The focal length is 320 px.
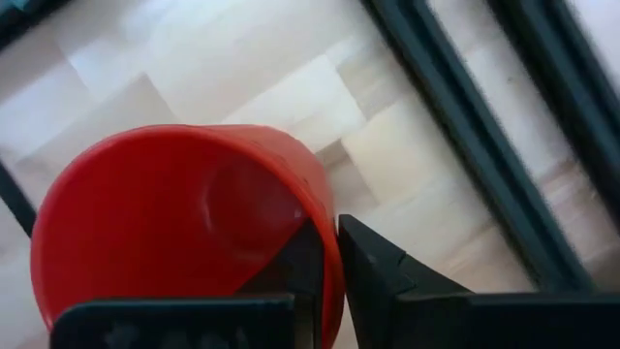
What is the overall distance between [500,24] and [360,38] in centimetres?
7.4

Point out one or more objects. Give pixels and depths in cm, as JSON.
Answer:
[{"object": "red mug", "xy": [174, 223], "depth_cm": 14.3}]

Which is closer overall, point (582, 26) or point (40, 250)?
point (40, 250)

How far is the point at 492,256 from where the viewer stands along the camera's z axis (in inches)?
7.05

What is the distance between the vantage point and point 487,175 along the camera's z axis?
15.7 centimetres

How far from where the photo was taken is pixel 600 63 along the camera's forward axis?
0.16m

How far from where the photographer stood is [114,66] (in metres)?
0.17

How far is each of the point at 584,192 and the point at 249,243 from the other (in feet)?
0.61

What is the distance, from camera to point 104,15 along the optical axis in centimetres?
17.0

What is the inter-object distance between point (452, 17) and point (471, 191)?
94 millimetres

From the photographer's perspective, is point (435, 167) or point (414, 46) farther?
point (435, 167)

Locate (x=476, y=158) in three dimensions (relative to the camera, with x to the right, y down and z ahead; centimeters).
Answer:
(8.3, -0.8, 15.6)

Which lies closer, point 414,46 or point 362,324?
point 362,324

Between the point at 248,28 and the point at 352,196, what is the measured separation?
107 mm

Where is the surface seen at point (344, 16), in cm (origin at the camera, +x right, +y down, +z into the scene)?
(1.9, -8.3, 16.6)

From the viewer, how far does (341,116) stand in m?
0.17

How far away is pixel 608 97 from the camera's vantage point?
0.16 meters

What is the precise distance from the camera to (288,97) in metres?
0.17
